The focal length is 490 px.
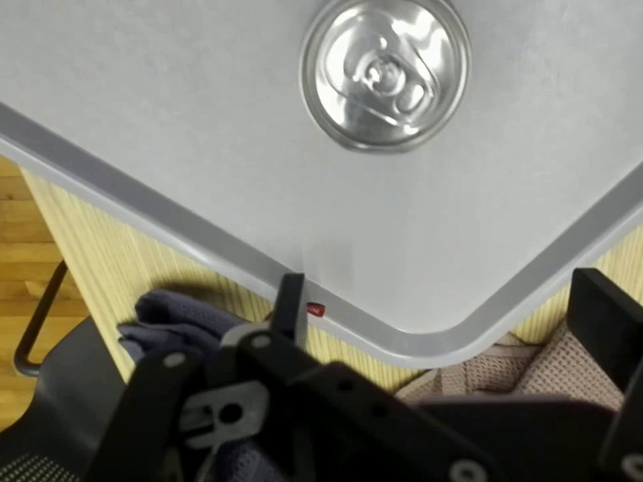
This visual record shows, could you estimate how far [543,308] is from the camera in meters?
0.33

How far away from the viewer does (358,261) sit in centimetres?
31.4

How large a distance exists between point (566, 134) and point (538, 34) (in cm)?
5.7

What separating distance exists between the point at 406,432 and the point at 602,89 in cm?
24.1

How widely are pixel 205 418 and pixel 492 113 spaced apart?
22.1 cm

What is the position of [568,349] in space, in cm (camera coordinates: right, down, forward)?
(16.2, 7.1, 31.2)

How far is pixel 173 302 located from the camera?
0.33 meters

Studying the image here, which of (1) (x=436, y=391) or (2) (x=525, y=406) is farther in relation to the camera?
(1) (x=436, y=391)

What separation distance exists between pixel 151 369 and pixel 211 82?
0.19m

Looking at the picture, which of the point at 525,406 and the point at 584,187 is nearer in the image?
the point at 525,406

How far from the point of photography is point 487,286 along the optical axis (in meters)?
0.32

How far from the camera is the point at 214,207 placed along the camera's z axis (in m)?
0.30

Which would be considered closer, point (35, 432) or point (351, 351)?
point (351, 351)

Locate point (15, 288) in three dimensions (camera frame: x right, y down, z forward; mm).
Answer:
(-795, 124, 1316)

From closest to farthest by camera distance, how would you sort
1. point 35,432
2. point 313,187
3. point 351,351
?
point 313,187
point 351,351
point 35,432

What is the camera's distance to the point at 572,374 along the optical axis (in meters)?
0.32

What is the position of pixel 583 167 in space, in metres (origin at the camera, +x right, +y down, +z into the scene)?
(0.148, -0.042, 0.269)

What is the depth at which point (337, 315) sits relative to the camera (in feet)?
1.07

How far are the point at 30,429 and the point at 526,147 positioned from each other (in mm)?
837

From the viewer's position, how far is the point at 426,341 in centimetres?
34.1

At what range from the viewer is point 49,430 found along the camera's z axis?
32.15 inches

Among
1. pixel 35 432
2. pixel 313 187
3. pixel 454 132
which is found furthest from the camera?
pixel 35 432

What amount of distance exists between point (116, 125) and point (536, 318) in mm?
295
